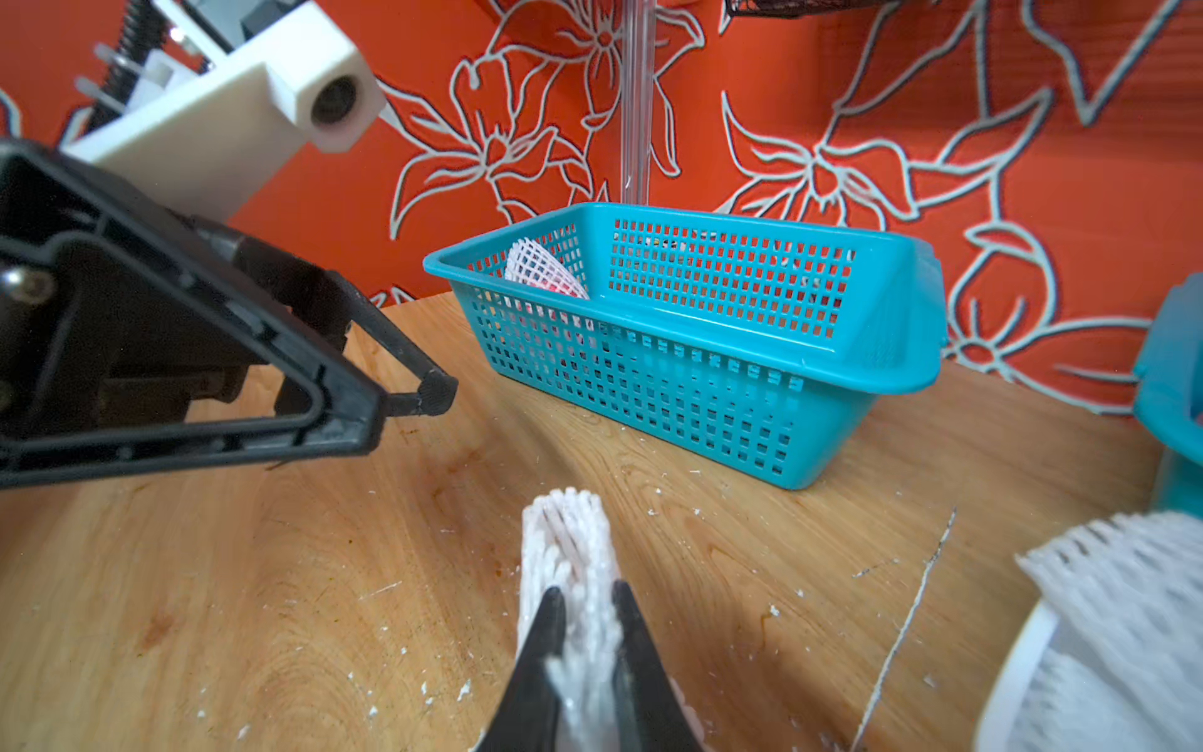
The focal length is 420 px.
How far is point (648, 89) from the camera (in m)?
0.663
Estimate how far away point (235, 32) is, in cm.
13.2
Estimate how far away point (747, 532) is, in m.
0.247
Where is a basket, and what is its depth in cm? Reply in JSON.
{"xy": [770, 296], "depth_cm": 42.9}
